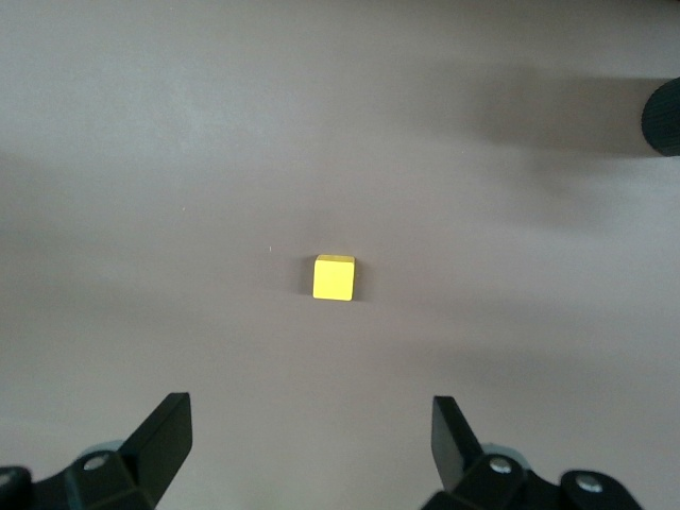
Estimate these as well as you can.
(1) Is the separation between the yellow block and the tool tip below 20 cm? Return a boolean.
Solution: False
